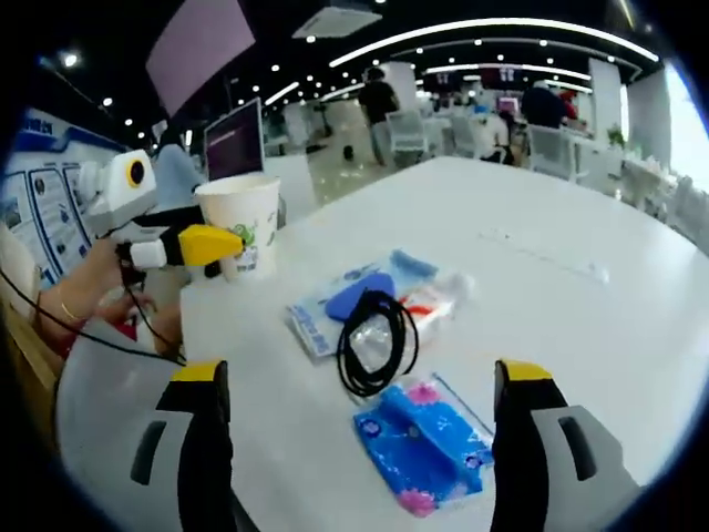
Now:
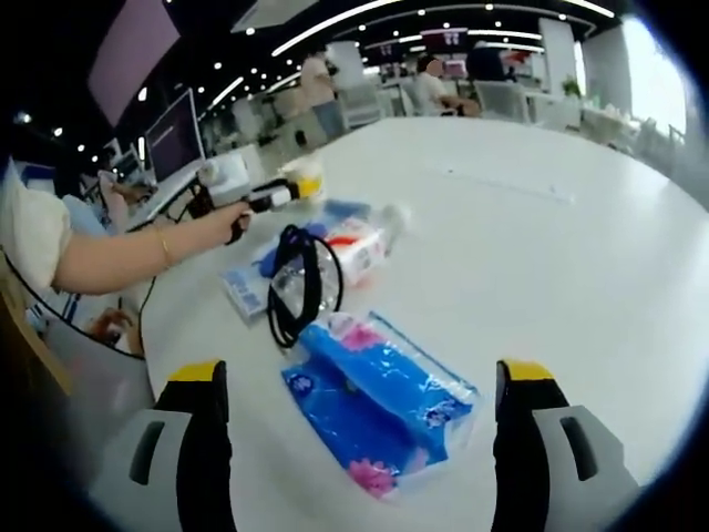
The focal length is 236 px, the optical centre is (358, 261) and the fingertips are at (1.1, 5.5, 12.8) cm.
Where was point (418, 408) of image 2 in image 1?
[460, 453]
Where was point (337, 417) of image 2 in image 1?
[398, 456]
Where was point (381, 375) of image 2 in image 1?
[439, 427]
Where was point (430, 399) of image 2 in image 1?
[470, 447]
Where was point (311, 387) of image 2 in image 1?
[379, 431]
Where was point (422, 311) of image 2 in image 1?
[474, 377]
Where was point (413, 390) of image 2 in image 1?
[460, 440]
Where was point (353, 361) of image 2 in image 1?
[422, 415]
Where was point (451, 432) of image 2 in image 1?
[484, 472]
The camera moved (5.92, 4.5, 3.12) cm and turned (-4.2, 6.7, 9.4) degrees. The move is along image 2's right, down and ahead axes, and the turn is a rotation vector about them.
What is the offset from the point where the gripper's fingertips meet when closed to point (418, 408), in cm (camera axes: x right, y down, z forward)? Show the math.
Match in image 1: (460, 453)
Lens distortion: too large to triangulate
Estimated depth ~ 13.3 cm
Right of the camera ~ 4.0 cm
Down from the camera ~ 9.9 cm
From the fingertips = (right, down, depth) - fingertips = (4.0, 9.9, 13.3) - (1.1, 5.5, 12.8) = (2.9, 4.4, 0.5) cm
Between the fingers? no
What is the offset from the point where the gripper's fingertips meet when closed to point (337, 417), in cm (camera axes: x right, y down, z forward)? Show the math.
Match in image 1: (398, 456)
Lens distortion: too large to triangulate
Estimated depth ~ 14.1 cm
Right of the camera ~ -1.5 cm
Down from the camera ~ 11.1 cm
From the fingertips = (right, down, depth) - fingertips = (-1.5, 11.1, 14.1) - (1.1, 5.5, 12.8) = (-2.6, 5.6, 1.3) cm
Between the fingers? no
